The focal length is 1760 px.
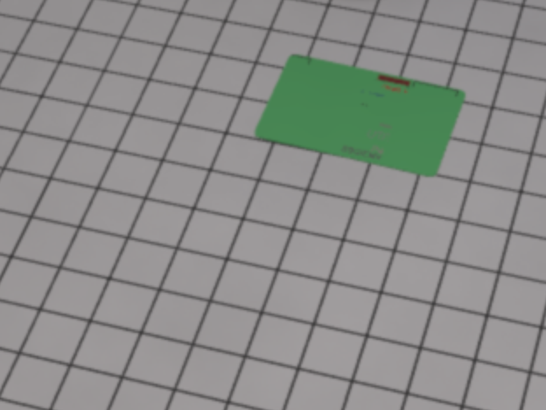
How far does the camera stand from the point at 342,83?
814 mm

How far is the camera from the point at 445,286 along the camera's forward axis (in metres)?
0.740

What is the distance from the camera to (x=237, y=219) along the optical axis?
0.768 m

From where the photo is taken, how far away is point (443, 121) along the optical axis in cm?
79.6

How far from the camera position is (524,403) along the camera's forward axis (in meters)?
0.702
